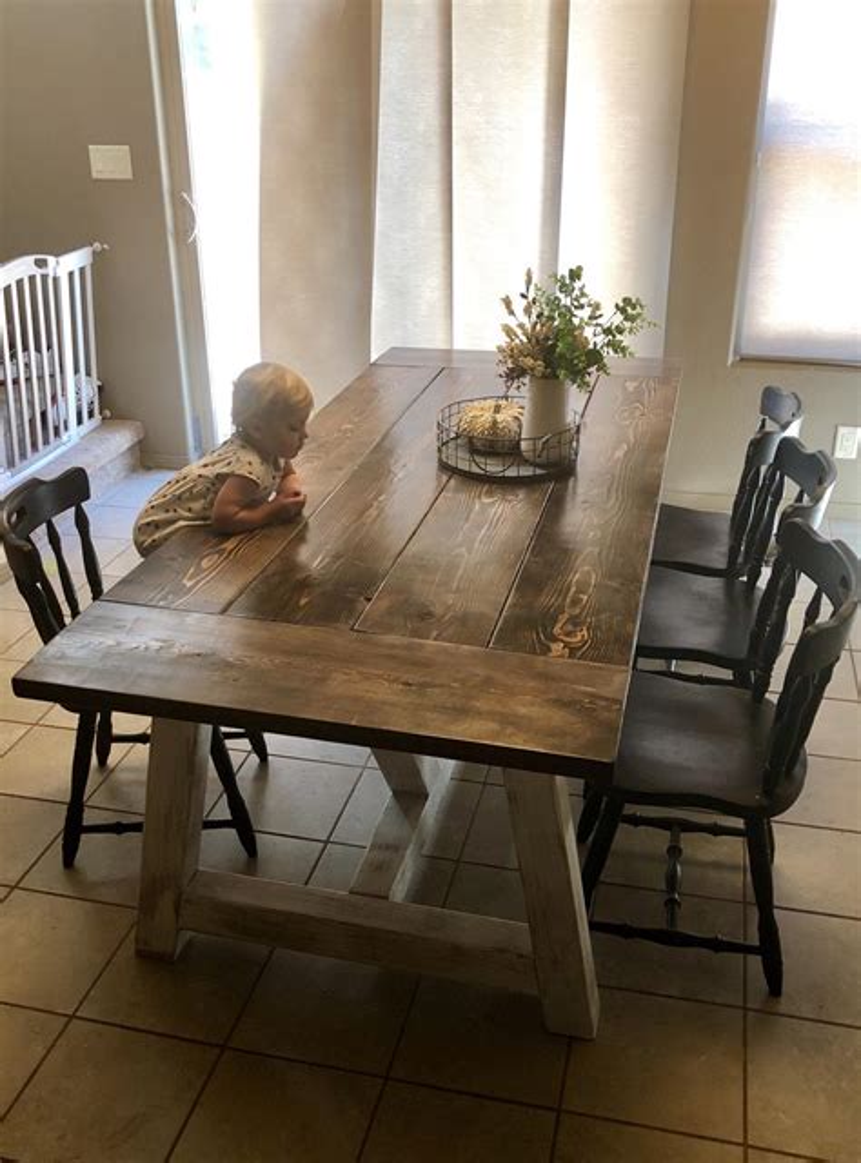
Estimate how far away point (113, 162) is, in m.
4.262
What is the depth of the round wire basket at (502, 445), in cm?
250.6
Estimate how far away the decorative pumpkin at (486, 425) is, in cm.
254.7
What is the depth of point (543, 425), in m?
2.465
